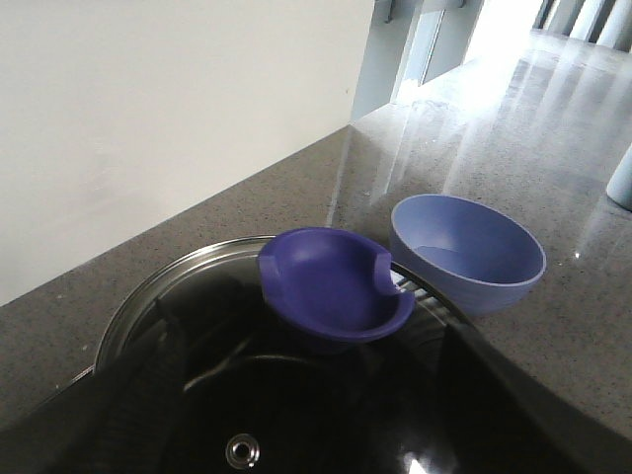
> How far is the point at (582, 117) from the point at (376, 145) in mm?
627
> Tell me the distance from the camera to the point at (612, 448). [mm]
68
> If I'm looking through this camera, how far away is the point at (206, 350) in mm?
204
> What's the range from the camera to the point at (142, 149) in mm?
435
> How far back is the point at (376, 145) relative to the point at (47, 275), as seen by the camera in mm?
373
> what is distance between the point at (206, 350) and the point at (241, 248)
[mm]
68
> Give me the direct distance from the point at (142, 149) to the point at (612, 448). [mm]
426
